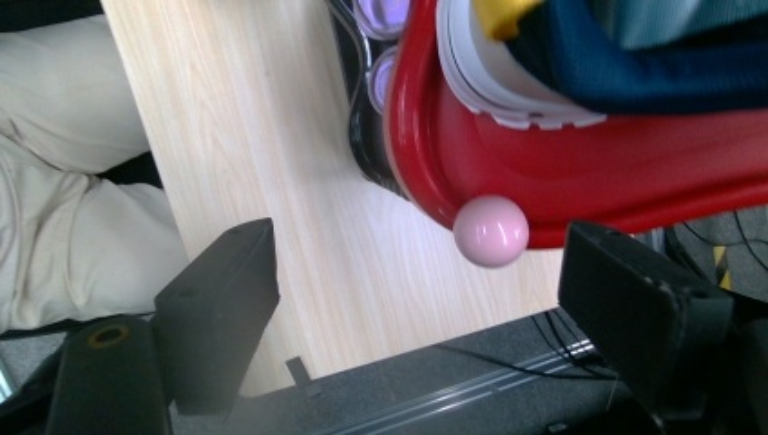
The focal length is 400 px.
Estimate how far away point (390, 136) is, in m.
0.181
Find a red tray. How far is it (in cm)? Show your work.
Location: (636, 174)
Opposite edges: (390, 97), (729, 210)
Size in the image = √((729 - 390)² + (210 - 97)²) = 357 px
Real size ≈ 14.9 cm
Distance = focal length · real size / size in the image = 400 · 14.9 / 357 = 16.7 cm
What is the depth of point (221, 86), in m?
0.451
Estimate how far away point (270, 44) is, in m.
0.450
